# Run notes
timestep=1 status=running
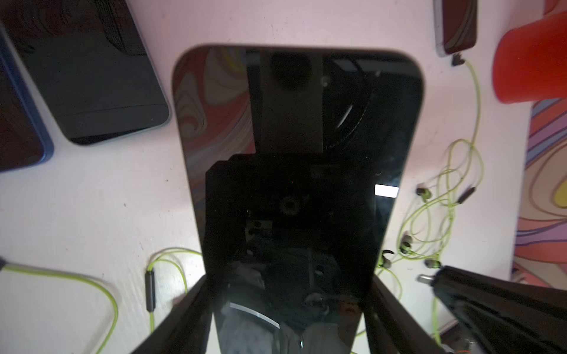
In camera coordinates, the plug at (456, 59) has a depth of 10.6 inches.
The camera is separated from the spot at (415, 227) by 11.7 inches.
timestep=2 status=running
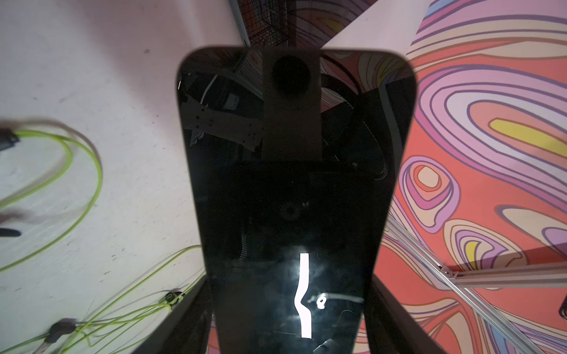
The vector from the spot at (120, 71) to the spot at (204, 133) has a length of 2.4 inches.
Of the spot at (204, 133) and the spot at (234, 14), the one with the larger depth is the spot at (234, 14).
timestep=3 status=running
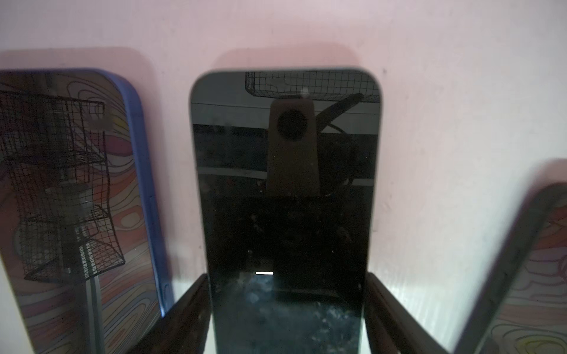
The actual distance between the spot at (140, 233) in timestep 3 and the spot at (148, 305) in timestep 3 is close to 1.4 inches.
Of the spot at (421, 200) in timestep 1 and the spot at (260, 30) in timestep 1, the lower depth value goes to the spot at (260, 30) in timestep 1.
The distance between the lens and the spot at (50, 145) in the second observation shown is 3.5 inches.
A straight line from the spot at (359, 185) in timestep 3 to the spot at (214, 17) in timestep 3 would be 3.1 inches long.
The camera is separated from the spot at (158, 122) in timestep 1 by 6.2 inches.
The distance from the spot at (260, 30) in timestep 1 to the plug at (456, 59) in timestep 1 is 10.8 inches.
